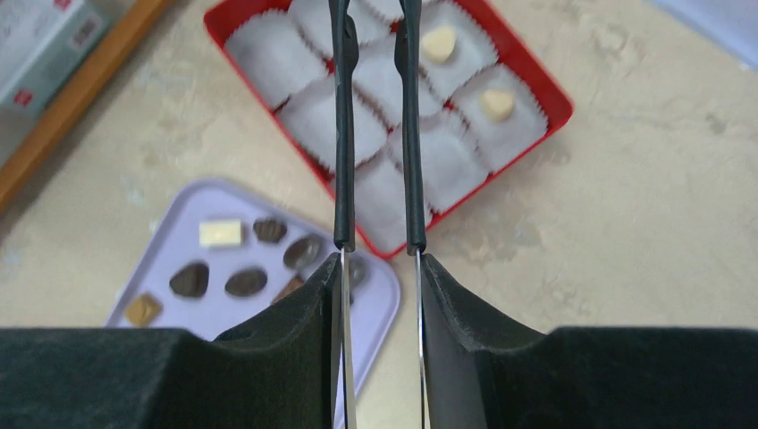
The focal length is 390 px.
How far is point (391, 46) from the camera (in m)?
0.352
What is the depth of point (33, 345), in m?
0.033
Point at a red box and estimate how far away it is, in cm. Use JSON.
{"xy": [548, 93], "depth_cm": 32.5}
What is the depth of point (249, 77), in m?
0.354
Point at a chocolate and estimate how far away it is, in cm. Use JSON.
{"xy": [246, 283], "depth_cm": 33.4}
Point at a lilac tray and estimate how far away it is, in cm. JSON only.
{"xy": [209, 200], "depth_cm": 35.1}
